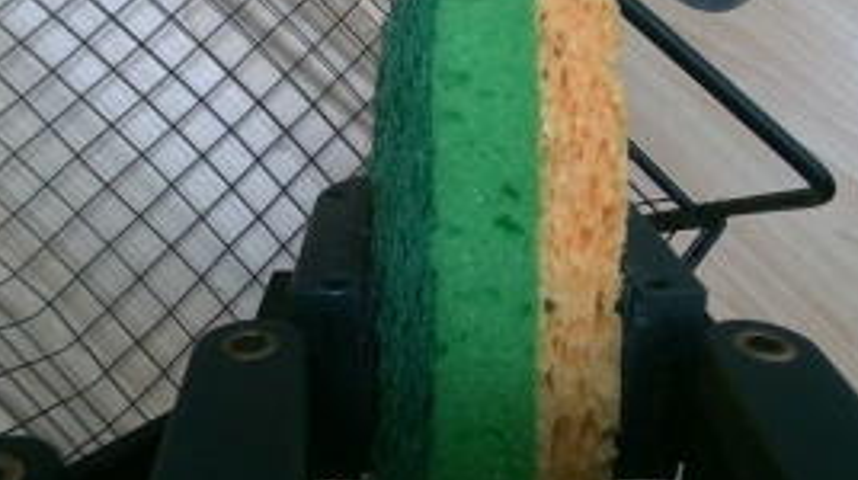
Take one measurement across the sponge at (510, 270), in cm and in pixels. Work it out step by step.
True size ≈ 2.5 cm
Edge pixels: (375, 269), (615, 271)
Size in pixels = √((615 − 375)² + (271 − 269)²) = 240 px
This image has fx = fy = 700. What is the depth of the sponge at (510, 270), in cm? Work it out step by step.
Depth = focal length × true size ÷ size in pixels = 700 × 2.5 ÷ 240 = 7.3 cm
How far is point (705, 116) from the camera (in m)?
0.252
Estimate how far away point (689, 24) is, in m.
0.257
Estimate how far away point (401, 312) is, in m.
0.073
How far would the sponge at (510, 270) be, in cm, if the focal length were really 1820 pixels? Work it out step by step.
Depth = focal length × true size ÷ size in pixels = 1820 × 2.5 ÷ 240 = 19.0 cm
